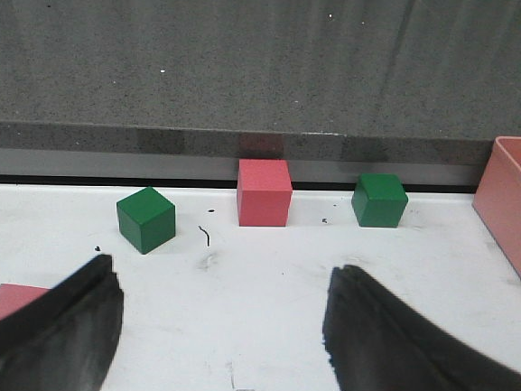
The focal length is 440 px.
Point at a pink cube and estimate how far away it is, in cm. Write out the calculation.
Position in the image: (265, 186)
Edges: (263, 225), (265, 160)
Size in the image = √((265 - 263)² + (225 - 160)²) = 65 px
Actual size ≈ 8.0 cm
Distance = focal length × actual size / size in the image = 440 × 8.0 / 65 = 54.2 cm
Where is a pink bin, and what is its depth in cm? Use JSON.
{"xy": [497, 196], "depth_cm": 54.2}
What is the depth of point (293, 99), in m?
0.607
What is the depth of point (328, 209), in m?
0.579
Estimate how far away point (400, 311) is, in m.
0.091
